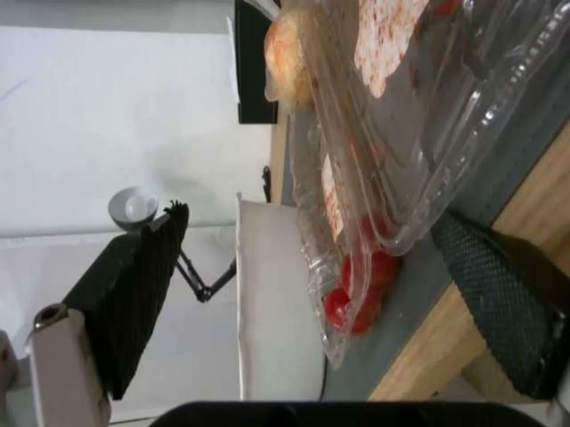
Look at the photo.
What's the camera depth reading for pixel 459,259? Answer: 103 mm
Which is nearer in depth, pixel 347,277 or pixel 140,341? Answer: pixel 140,341
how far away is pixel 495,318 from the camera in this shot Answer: 85 mm
